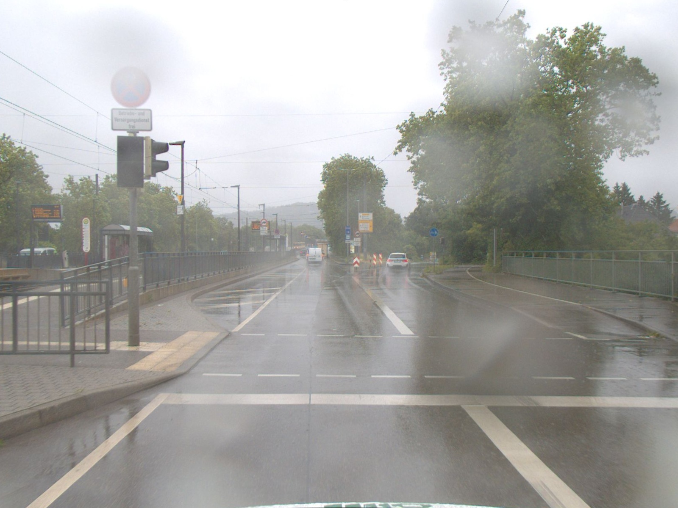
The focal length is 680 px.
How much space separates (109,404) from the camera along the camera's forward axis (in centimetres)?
677

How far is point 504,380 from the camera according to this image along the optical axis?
323 inches

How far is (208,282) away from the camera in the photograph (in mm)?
26843

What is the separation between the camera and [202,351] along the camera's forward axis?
33.0 ft

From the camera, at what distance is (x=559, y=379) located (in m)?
8.33

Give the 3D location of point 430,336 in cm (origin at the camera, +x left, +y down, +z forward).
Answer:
(-631, 544, 4706)

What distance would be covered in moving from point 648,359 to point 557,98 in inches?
1108

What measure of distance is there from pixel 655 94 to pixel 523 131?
24.9 feet

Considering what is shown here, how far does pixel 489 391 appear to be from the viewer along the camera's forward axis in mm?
7605

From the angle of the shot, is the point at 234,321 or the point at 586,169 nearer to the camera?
the point at 234,321

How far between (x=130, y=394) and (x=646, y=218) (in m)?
33.0

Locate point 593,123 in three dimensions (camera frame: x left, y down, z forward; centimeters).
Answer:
(-1526, -747, 4098)

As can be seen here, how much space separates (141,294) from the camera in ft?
56.9

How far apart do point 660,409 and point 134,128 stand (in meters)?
7.92

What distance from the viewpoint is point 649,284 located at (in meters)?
19.8

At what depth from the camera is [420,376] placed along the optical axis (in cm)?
847

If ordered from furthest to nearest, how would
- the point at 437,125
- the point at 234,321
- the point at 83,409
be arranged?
the point at 437,125 > the point at 234,321 > the point at 83,409

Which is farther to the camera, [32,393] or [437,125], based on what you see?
[437,125]

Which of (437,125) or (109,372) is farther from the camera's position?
(437,125)

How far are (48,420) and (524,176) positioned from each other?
31.8m

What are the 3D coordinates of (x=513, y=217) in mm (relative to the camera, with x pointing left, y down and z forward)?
(-9969, -2001, 39067)

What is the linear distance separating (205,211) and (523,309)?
961cm

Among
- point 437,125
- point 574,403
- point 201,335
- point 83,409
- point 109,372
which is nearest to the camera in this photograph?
point 83,409
